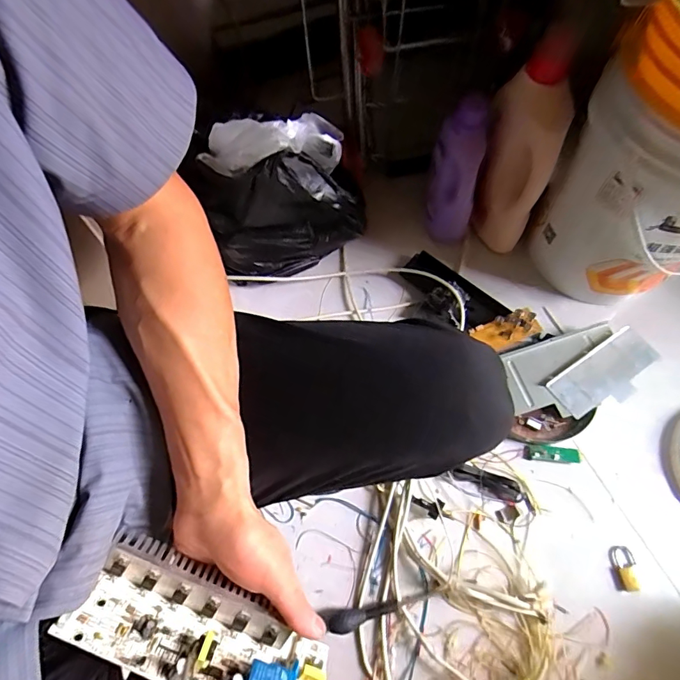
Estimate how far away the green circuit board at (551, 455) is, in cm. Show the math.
Opposite edges: (523, 451), (580, 457)
Actual size ≈ 9.6 cm
Size in pixels = √((580 − 523)² + (457 − 451)²) = 57 px
Focal length ≈ 440 px
Depth = focal length × actual size / size in pixels = 440 × 9.6 / 57 = 74.1 cm
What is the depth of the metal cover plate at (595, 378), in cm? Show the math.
Opposite edges: (562, 415), (653, 348)
Actual size ≈ 19.6 cm
Size in pixels = √((653 − 562)² + (415 − 348)²) = 113 px
Depth = focal length × actual size / size in pixels = 440 × 19.6 / 113 = 76.3 cm
